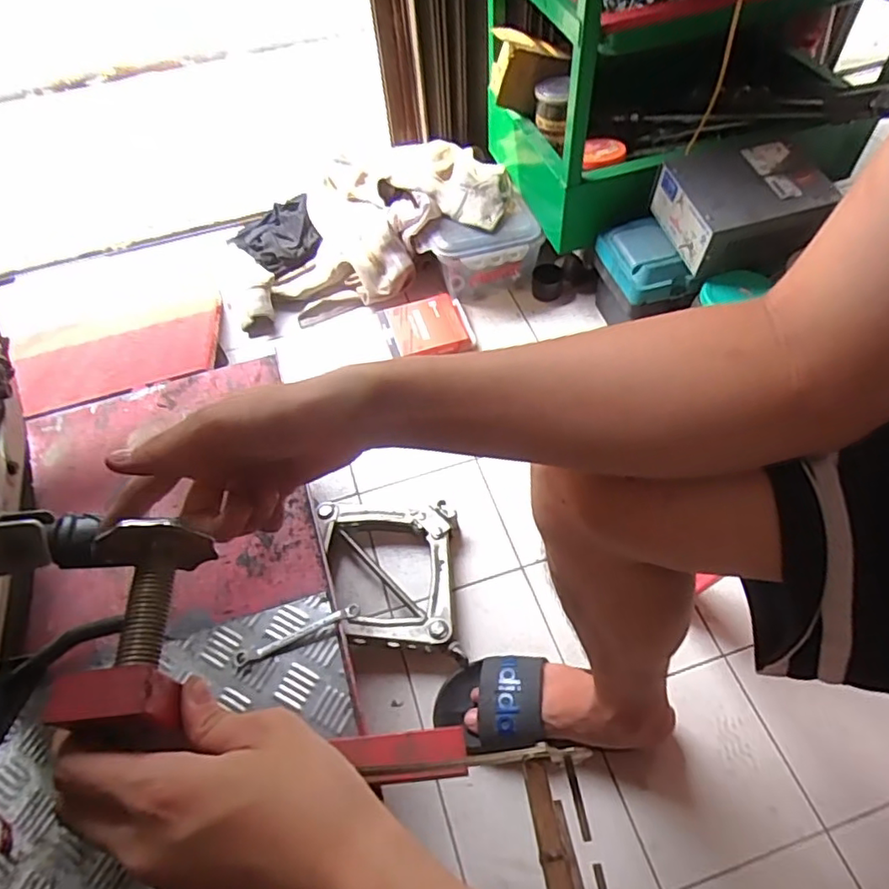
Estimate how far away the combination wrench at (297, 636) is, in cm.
63.7
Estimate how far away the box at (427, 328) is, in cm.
112.9
